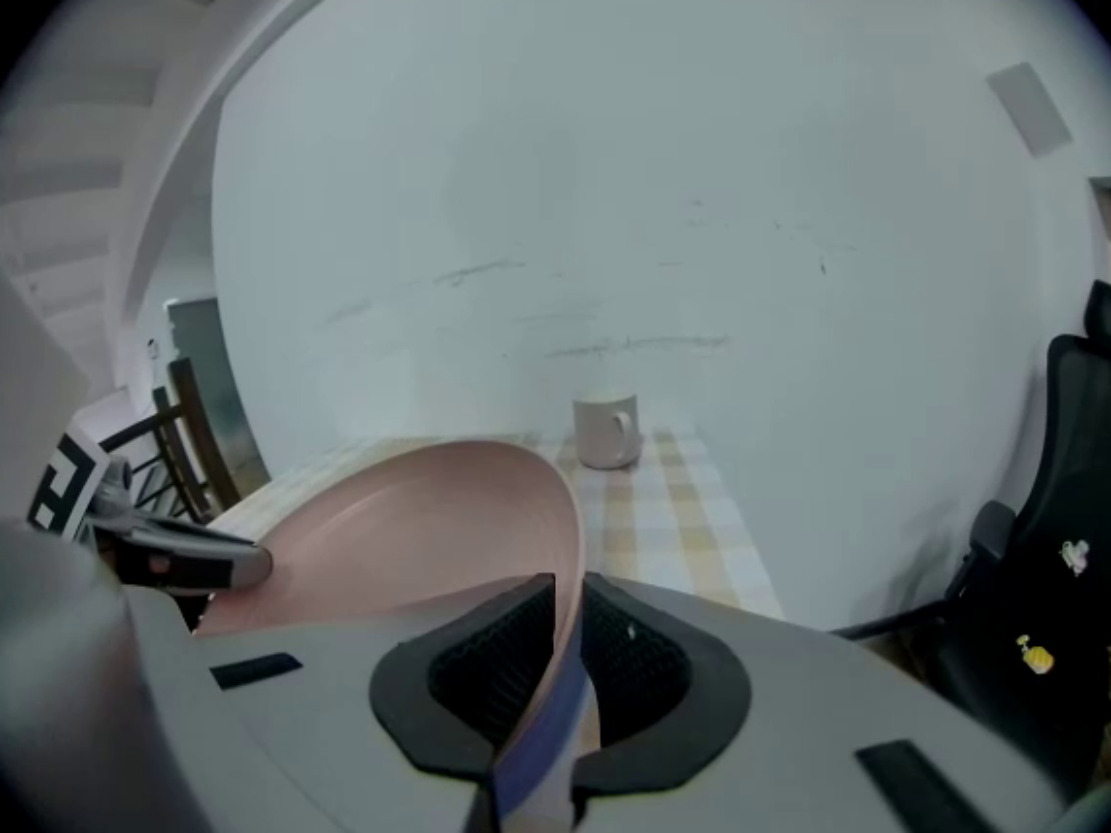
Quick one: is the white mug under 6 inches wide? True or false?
True.

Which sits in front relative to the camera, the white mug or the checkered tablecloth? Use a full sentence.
In this photo, of the white mug and the checkered tablecloth, the one closer to the camera is the checkered tablecloth.

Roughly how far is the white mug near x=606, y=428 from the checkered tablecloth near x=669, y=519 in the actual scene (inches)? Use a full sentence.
distance from the white mug near x=606, y=428 to the checkered tablecloth near x=669, y=519 is roughly 5.0 inches

